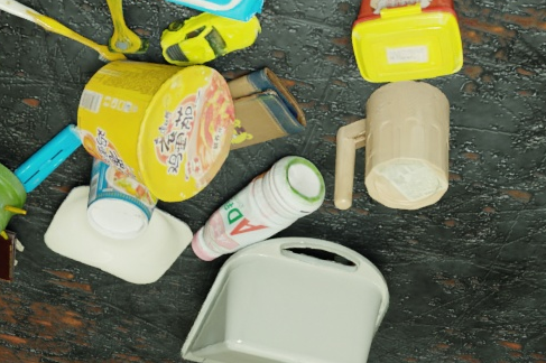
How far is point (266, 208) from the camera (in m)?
1.161
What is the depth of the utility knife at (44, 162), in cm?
120.7
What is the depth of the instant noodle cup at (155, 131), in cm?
104.3
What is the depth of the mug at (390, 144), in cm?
104.2
